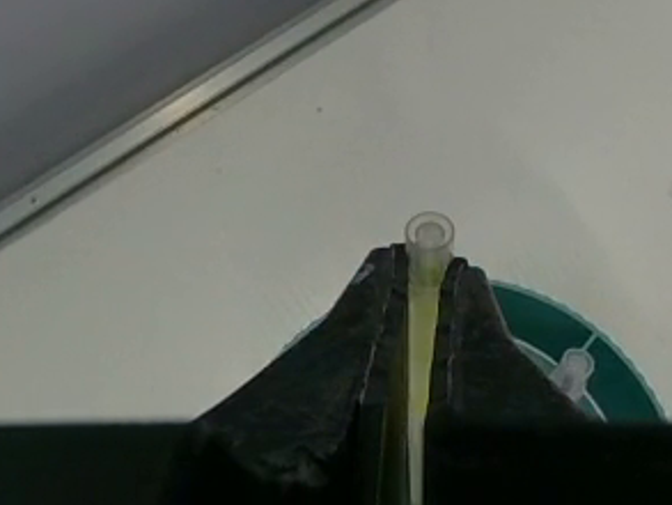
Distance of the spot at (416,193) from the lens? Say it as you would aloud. Forty-one centimetres
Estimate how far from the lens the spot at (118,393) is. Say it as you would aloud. Forty centimetres
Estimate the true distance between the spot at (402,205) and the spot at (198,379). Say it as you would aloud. Eleven centimetres
